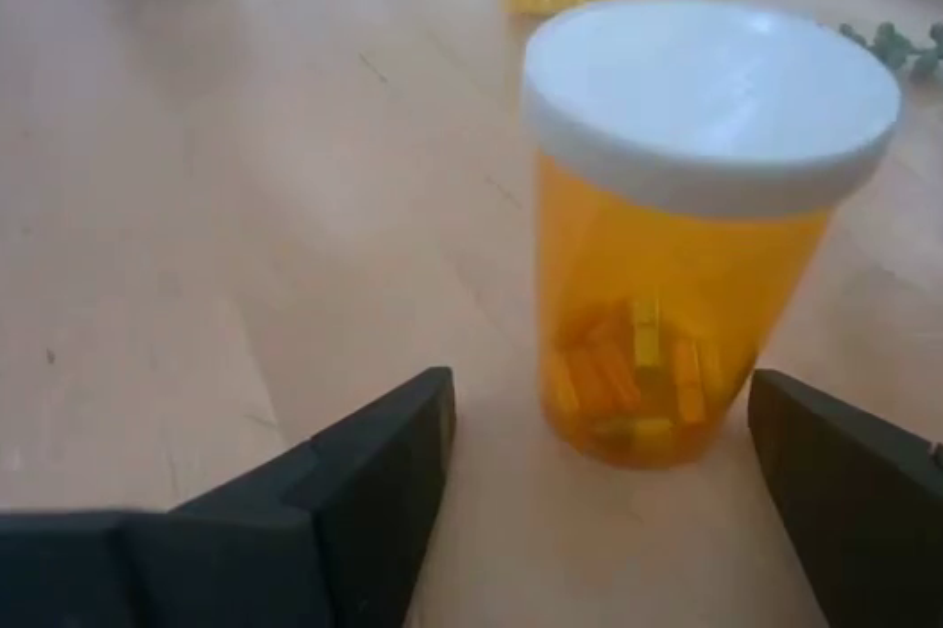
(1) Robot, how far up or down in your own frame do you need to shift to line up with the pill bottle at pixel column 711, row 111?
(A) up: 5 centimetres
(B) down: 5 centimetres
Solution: (A)
